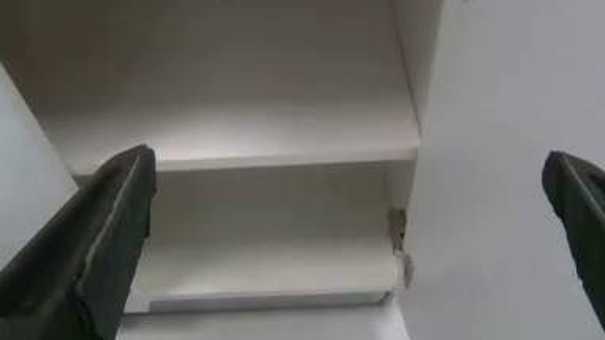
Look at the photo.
I need the depth offset of pixel (186, 296) relative to pixel (599, 212), please. In millimetres, please. Roughly is fine. Tell me briefly.

The depth of pixel (186, 296) exceeds that of pixel (599, 212) by 655 millimeters.

Does the gap between the lens and pixel (0, 214) exceed 1100 millimeters? Reply YES or NO.

NO

I'm trying to figure out how much farther back pixel (382, 68) is than pixel (453, 135). Any idea (millimetres)? Roughly is fine. Tell me briefly.

The difference in camera distance, pixel (382, 68) minus pixel (453, 135), is 199 millimeters.

If I'm looking through this camera, how far away is pixel (551, 315) (millimetres)? Roughly is fine. Tell me briefly.

The camera sees pixel (551, 315) at a depth of 309 millimeters.

Tell me if pixel (162, 86) is nearer to the camera than 400 millimeters. Reply YES or NO.

NO

